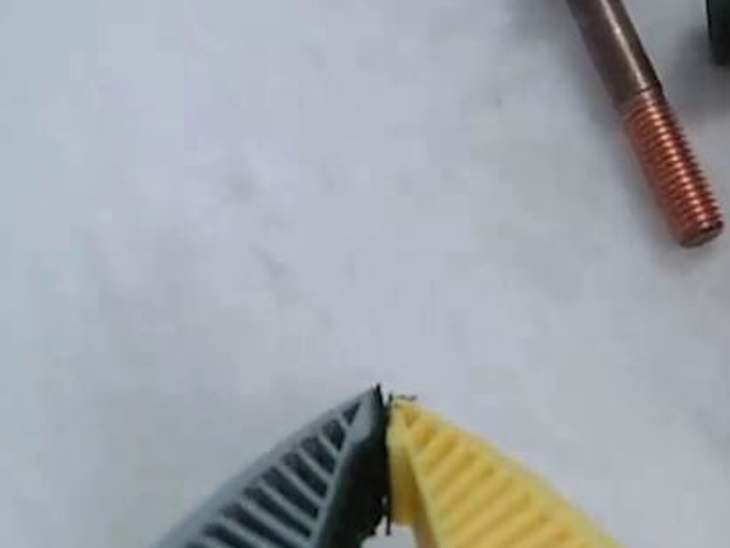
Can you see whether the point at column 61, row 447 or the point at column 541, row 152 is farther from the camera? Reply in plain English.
From the camera's viewpoint, the farther of the point at column 61, row 447 and the point at column 541, row 152 is the point at column 61, row 447.
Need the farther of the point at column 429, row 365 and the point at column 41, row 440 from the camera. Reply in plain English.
Given the point at column 429, row 365 and the point at column 41, row 440, the farther one from the lens is the point at column 41, row 440.
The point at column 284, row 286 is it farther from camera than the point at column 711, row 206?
Yes
